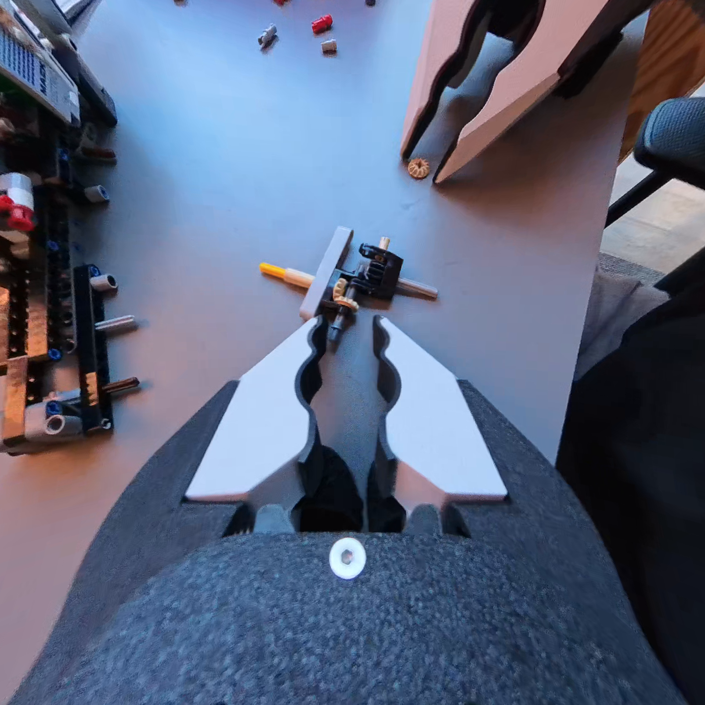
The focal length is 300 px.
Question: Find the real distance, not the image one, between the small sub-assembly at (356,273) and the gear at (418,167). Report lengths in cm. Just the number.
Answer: 8.3

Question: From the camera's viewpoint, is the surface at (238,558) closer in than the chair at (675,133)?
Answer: yes

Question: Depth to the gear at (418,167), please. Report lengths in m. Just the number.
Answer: 0.177

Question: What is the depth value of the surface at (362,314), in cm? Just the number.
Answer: 15.6

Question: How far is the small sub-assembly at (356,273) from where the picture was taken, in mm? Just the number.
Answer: 152

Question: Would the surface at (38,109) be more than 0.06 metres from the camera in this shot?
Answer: yes

